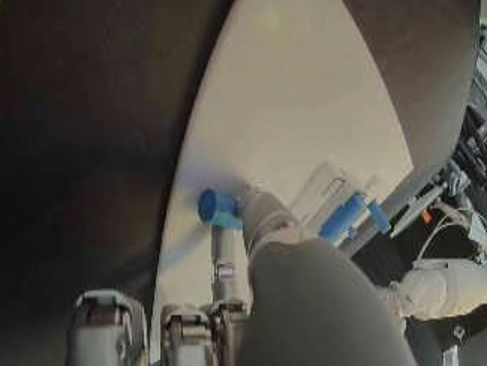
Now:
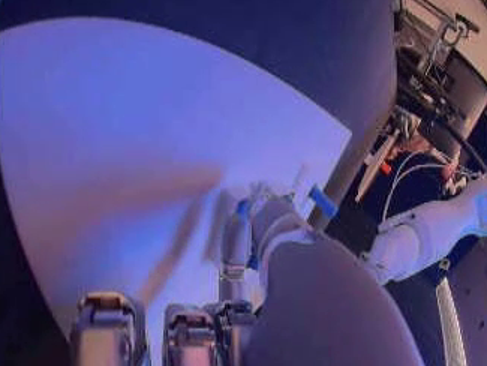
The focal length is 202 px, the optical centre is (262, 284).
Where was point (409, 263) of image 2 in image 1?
[434, 306]
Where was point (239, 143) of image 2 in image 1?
[350, 131]
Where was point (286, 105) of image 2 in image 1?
[385, 120]
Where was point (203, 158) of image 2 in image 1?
[329, 127]
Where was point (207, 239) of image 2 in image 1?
[299, 195]
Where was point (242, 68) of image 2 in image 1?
[374, 79]
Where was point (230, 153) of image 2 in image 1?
[342, 135]
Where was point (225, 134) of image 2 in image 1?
[347, 119]
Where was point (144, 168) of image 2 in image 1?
[300, 108]
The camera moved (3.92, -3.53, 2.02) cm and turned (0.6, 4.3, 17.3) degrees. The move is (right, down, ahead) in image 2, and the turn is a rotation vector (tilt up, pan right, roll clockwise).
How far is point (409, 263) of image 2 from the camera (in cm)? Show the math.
Same point in image 1: (434, 306)
Lens distortion: too large to triangulate
Depth: about 37.0 cm
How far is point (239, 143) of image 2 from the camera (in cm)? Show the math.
Same point in image 1: (350, 131)
Lens distortion: too large to triangulate
Depth: about 10.7 cm
